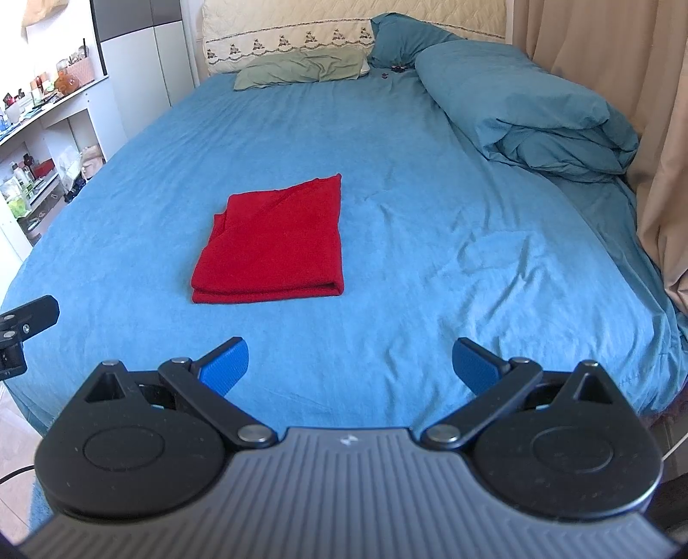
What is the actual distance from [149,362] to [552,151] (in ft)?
3.17

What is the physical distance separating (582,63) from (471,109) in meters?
0.55

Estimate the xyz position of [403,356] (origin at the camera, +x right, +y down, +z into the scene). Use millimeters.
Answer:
(69, 110, 389)

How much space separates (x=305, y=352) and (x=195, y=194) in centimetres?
51.6

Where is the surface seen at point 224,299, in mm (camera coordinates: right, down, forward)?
(-186, 45, 453)

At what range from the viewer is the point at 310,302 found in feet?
1.48

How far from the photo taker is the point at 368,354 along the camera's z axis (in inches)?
15.63

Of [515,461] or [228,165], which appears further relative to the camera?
[228,165]

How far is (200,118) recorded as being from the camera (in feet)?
3.50

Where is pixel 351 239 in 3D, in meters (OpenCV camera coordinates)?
(0.004, -0.053, 0.551)

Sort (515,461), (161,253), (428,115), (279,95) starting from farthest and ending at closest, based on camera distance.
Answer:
1. (279,95)
2. (428,115)
3. (161,253)
4. (515,461)

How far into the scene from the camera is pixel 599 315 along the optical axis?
1.254 ft

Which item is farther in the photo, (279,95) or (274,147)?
(279,95)

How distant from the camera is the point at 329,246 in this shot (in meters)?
0.48

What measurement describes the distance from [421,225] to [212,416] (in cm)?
54.9

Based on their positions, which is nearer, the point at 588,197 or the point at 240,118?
the point at 588,197

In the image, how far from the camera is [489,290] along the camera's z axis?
445 mm

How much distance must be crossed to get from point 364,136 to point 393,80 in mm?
678

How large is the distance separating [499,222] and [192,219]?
63.5 centimetres

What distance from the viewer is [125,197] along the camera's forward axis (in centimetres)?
70.2

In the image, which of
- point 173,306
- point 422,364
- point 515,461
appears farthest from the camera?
point 173,306

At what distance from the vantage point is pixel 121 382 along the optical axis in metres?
0.07

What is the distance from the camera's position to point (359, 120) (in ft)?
3.12
